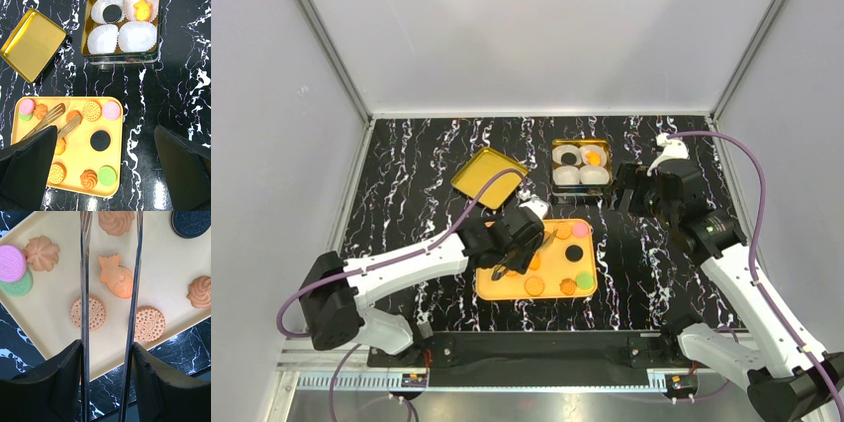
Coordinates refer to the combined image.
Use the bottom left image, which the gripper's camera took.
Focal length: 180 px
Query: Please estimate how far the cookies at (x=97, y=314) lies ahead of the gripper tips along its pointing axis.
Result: 80 millimetres
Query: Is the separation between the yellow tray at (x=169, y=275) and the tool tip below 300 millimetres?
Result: yes
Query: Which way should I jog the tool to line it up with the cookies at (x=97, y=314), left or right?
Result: left
